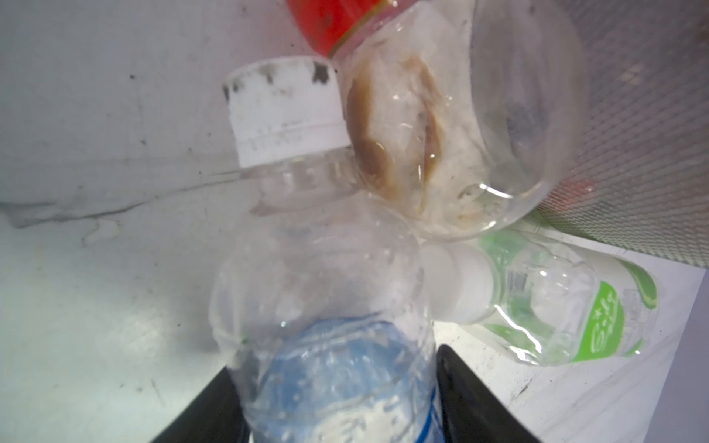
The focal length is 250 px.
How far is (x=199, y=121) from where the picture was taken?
0.09 meters

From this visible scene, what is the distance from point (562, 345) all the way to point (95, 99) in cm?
19.4

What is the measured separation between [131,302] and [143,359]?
21 mm

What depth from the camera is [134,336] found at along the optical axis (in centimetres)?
9.0

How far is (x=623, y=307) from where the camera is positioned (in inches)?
4.72

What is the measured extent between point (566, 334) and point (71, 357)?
18.9 cm

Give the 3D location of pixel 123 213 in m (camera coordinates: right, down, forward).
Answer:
(-0.075, -0.001, 0.083)

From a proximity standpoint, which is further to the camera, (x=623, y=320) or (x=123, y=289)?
(x=623, y=320)

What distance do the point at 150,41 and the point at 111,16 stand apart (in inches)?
0.40

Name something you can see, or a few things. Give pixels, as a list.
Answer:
- red-cap bottle (329, 21)
- white-cap water bottle (326, 292)

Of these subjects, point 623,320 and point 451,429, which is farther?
point 623,320

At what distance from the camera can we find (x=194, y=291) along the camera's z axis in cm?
9.5

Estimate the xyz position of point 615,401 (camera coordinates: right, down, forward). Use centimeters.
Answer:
(33.0, 21.1, 30.7)

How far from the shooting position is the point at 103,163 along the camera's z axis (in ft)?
0.26

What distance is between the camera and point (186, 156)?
0.09 metres

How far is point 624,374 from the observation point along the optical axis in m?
0.30

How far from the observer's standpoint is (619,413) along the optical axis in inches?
12.63

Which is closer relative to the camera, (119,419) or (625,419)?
(119,419)
